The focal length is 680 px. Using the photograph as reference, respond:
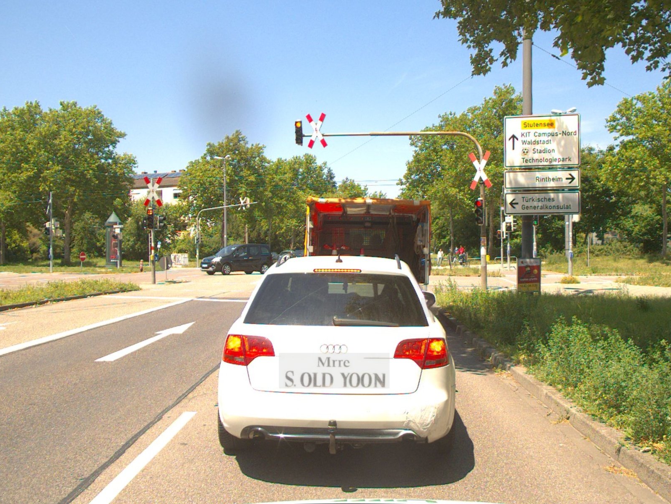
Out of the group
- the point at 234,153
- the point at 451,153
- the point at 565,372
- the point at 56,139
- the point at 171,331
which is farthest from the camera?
the point at 234,153

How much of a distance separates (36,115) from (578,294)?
2443 inches

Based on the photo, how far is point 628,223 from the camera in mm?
60369

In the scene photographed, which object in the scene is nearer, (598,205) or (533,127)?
(533,127)

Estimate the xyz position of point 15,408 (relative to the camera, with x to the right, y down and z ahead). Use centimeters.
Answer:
(-304, 141, 651)

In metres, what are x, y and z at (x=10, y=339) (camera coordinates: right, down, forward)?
(-5.43, 1.40, 11.43)

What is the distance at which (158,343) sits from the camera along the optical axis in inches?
434

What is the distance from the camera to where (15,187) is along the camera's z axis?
216ft

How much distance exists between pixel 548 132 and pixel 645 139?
37.5m

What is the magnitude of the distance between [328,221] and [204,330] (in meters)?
3.86

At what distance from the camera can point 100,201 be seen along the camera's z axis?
68.5m

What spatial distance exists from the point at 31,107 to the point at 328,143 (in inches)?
2123

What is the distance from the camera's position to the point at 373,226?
15.0 m

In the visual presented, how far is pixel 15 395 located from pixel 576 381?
5780 millimetres

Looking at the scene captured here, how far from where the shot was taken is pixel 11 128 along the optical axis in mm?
68275

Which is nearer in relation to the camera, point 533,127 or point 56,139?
point 533,127

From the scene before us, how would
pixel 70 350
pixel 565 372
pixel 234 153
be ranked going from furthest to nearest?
pixel 234 153, pixel 70 350, pixel 565 372

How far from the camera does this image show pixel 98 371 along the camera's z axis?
8428 millimetres

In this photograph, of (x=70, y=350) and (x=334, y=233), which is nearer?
(x=70, y=350)

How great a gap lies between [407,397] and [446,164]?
193ft

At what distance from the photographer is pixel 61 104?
70823 millimetres

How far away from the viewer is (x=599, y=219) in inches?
2465

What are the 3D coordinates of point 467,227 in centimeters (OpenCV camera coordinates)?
(1467, -261, 7472)
